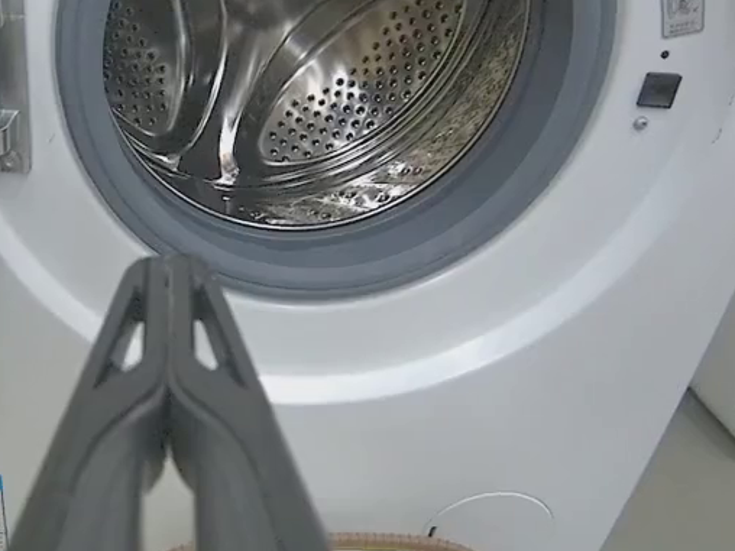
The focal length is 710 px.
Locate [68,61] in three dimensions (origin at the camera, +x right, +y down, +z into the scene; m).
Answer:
(-0.177, -0.129, 0.393)

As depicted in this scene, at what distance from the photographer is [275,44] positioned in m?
0.782

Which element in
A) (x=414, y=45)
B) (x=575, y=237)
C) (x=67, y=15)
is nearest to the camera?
(x=67, y=15)

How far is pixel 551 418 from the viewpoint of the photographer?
1.975 ft

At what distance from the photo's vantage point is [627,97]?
19.32 inches

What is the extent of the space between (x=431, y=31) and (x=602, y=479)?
476mm

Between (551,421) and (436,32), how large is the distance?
17.08 inches

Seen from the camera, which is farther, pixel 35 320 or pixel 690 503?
pixel 690 503

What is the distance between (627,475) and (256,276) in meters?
0.357

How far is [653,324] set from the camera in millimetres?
570

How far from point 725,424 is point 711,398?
0.037 meters

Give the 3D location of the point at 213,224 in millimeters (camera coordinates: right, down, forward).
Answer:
(-110, -35, 499)

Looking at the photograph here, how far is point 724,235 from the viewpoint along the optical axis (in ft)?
1.762

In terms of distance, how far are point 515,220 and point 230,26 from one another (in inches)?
16.37

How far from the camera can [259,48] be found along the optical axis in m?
0.779

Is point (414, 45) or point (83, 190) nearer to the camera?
point (83, 190)

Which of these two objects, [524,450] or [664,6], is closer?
[664,6]

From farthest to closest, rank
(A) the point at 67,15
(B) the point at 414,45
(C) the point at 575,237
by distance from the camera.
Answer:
1. (B) the point at 414,45
2. (C) the point at 575,237
3. (A) the point at 67,15

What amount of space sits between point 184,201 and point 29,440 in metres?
0.224

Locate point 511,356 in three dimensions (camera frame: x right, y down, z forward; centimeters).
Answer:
(9.9, 5.9, 56.0)

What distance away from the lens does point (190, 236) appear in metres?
0.475

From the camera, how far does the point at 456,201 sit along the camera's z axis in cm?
52.3

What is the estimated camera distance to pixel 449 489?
24.55 inches
